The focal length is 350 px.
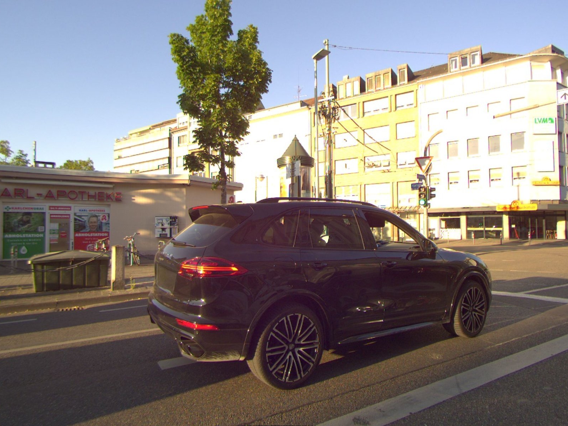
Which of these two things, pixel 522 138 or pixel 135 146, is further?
pixel 135 146

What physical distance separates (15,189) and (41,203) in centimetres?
111

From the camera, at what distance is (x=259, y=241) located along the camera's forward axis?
3.17 m

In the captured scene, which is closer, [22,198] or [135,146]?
[22,198]

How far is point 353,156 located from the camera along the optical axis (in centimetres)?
4207

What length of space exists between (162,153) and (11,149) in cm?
2599

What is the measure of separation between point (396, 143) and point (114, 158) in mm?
55047

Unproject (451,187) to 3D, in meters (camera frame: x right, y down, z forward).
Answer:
(17.03, -2.49, 36.03)

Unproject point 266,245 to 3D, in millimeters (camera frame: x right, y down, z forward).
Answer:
(-161, 285, 3154)

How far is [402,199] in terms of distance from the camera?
3919cm

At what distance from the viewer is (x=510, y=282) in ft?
28.2

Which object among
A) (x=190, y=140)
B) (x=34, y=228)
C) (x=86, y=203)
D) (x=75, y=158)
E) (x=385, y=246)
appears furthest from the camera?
(x=75, y=158)

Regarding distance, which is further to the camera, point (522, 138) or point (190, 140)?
point (522, 138)

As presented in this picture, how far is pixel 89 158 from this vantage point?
77.5m

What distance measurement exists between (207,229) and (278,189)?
41.3 feet

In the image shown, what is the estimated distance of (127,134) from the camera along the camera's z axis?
70658 mm

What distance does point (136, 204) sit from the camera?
17693mm

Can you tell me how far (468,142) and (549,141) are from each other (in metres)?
7.27

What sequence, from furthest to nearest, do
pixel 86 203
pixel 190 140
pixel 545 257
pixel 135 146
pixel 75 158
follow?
pixel 75 158 > pixel 135 146 > pixel 86 203 > pixel 545 257 > pixel 190 140

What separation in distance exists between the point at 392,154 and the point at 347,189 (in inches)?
252

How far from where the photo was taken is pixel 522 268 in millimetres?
11451

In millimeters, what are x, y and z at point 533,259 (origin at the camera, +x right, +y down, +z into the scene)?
(9897, 1773, 14096)

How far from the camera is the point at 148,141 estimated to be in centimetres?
6280
